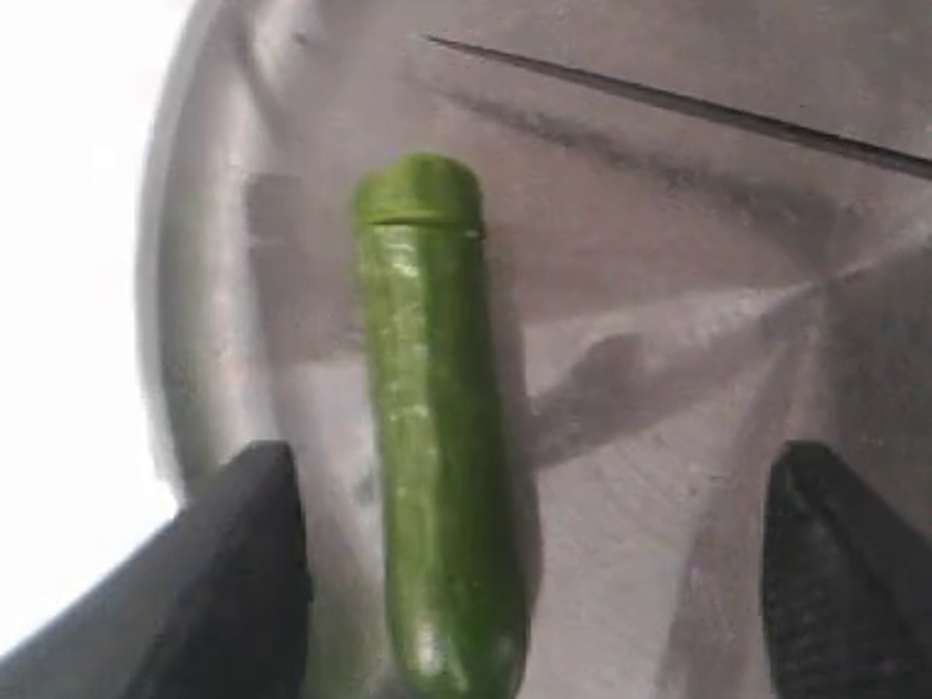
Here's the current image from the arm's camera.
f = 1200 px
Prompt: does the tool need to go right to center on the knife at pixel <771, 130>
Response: Yes.

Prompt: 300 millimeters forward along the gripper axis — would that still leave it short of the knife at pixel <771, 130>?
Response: No.

